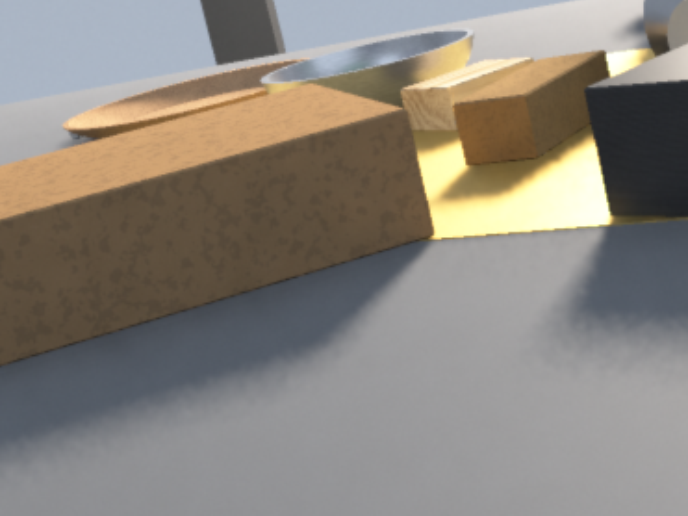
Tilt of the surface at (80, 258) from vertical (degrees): 0
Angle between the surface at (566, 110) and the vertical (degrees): 0
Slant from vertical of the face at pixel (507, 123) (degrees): 0
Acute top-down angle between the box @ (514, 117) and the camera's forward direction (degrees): 36
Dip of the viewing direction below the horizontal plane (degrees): 14
